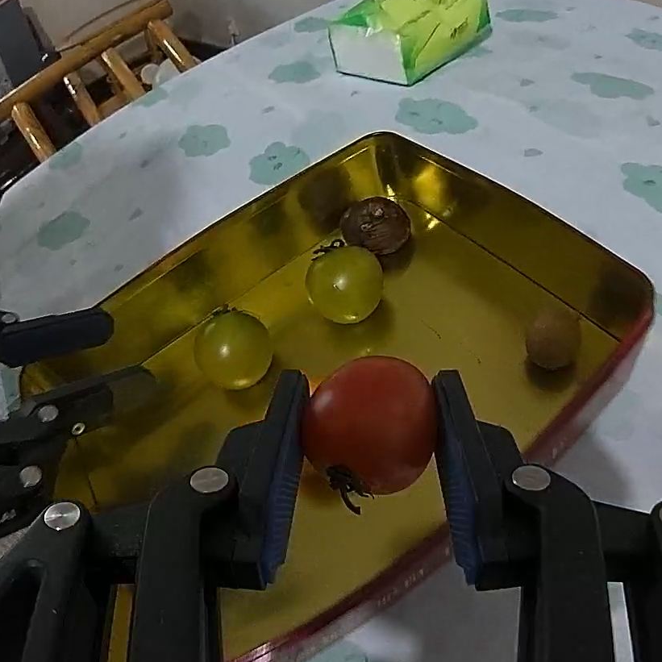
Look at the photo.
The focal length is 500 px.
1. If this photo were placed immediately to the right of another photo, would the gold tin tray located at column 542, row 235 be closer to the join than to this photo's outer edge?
no
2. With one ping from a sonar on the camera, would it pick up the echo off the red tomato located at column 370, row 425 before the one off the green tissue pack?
yes
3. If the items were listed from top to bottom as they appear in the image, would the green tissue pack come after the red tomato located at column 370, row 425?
no
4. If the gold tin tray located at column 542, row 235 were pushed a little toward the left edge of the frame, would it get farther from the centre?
no
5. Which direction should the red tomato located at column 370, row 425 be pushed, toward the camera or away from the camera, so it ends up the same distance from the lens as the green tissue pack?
away from the camera
